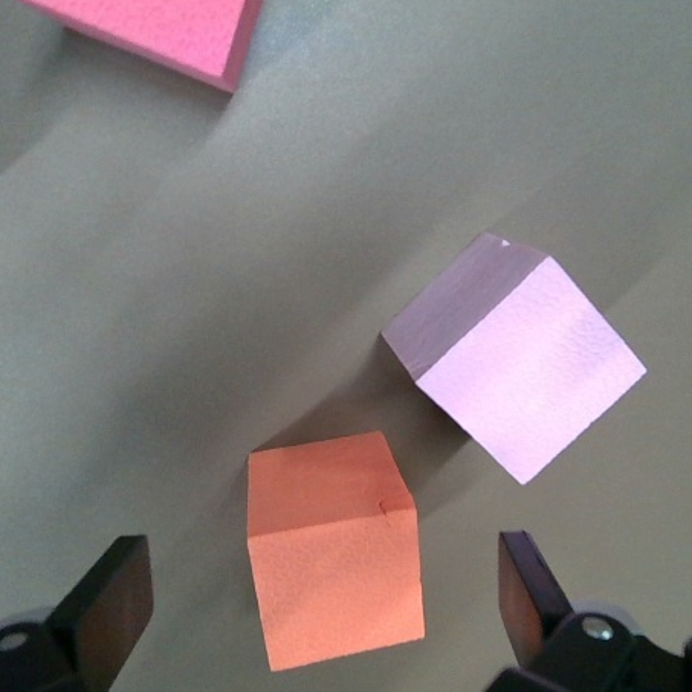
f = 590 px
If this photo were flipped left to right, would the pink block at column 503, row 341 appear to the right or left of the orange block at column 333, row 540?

left

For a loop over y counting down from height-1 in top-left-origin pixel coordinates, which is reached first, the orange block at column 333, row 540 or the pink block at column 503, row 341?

the orange block

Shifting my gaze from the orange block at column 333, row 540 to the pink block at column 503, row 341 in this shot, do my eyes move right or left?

right

